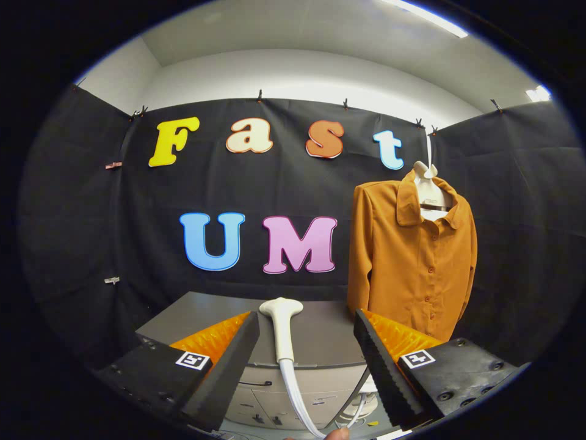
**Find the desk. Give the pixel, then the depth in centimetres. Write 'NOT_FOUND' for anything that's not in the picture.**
(322,330), 41 cm

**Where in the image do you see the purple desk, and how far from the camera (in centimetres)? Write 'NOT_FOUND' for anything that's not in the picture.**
NOT_FOUND

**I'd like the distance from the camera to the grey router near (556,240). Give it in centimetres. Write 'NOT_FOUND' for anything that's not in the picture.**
NOT_FOUND

